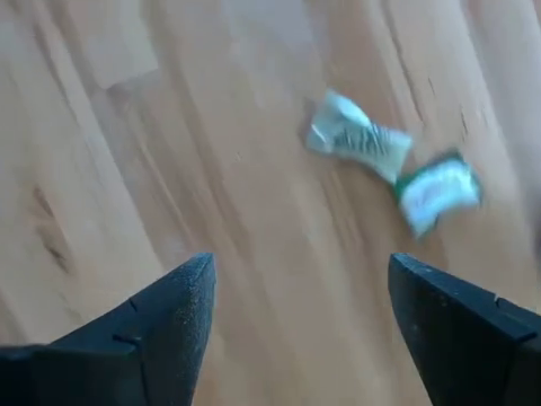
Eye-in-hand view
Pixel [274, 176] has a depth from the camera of twenty-two centimetres.
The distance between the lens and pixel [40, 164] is twenty-one centimetres.
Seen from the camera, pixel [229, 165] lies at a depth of twenty-one centimetres.
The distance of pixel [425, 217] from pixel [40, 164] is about twenty-three centimetres.
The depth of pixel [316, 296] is twenty-two centimetres.
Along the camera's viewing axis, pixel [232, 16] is twenty-one centimetres out.
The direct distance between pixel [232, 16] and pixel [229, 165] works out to eight centimetres.
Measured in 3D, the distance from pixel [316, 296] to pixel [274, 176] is eight centimetres.
